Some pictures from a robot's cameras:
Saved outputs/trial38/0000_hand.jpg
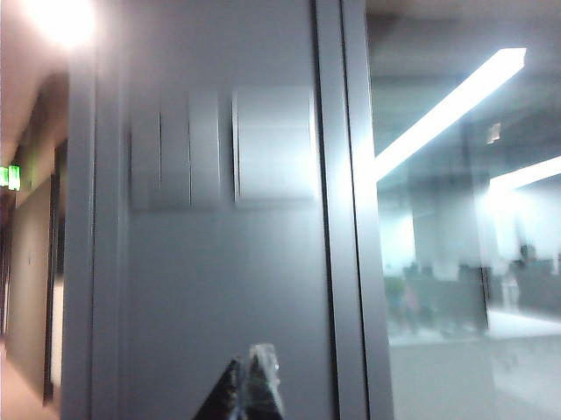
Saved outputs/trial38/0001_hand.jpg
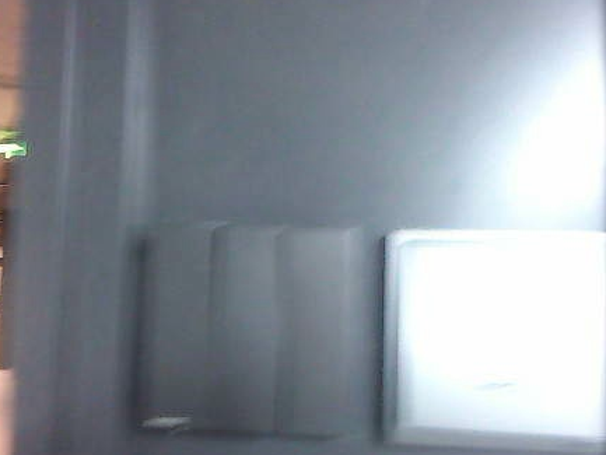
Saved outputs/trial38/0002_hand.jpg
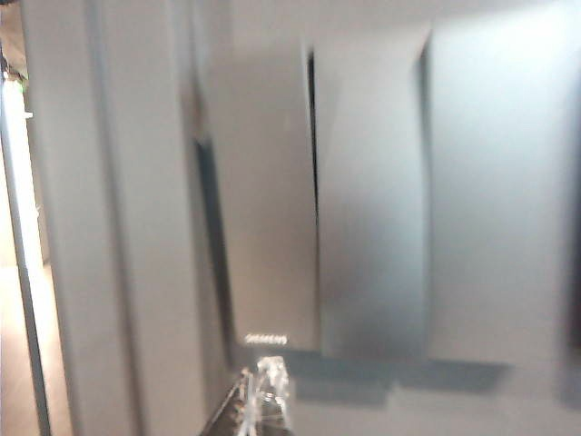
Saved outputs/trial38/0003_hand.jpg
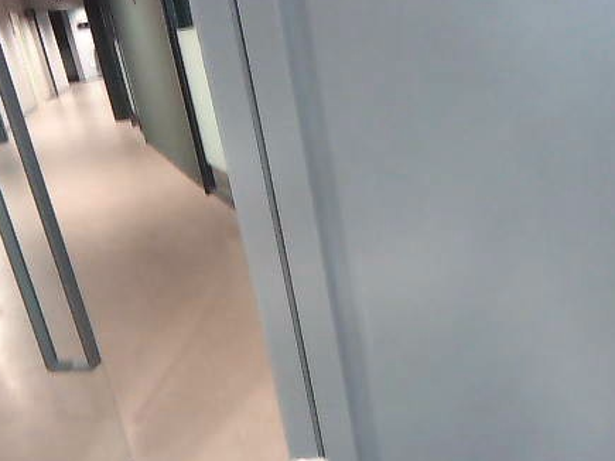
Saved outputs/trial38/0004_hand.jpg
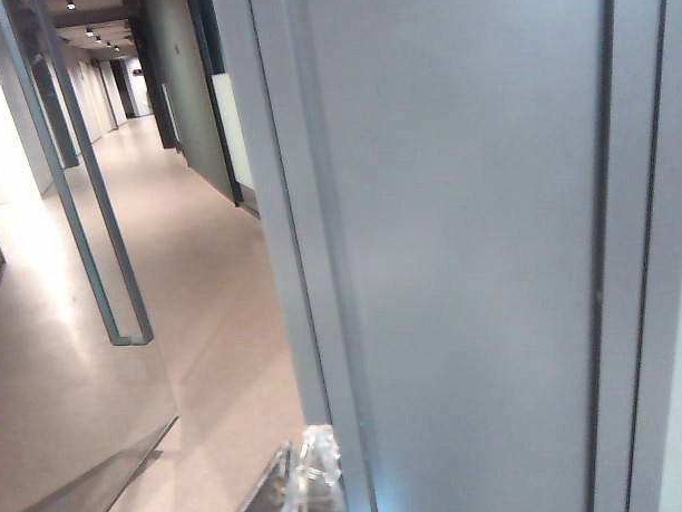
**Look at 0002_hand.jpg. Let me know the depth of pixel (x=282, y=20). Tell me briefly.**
The z-distance from the camera to pixel (x=282, y=20) is 5.3 inches.

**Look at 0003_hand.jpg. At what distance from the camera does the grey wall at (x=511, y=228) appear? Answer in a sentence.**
The distance from the camera to the grey wall at (x=511, y=228) is 14.9 inches.

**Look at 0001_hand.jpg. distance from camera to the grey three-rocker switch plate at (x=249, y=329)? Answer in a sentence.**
The grey three-rocker switch plate at (x=249, y=329) is at a depth of 12.3 inches.

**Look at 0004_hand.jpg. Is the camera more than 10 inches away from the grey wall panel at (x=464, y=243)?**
Yes

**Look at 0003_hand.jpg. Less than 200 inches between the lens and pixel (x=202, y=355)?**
Yes

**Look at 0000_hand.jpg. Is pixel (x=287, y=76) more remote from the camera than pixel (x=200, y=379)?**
Yes

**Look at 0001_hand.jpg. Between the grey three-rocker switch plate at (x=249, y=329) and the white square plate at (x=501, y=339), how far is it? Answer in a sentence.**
The vector from the white square plate at (x=501, y=339) to the grey three-rocker switch plate at (x=249, y=329) has a length of 4.8 inches.

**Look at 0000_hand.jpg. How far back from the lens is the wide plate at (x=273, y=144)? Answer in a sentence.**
Looking through the camera, the wide plate at (x=273, y=144) is about 18.4 inches away.

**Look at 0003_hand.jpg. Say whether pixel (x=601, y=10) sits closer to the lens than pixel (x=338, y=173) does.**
Yes

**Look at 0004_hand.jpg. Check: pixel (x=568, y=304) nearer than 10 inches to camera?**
No

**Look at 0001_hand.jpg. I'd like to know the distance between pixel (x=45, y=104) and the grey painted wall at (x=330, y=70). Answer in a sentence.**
The direct distance between pixel (x=45, y=104) and the grey painted wall at (x=330, y=70) works out to 5.6 inches.

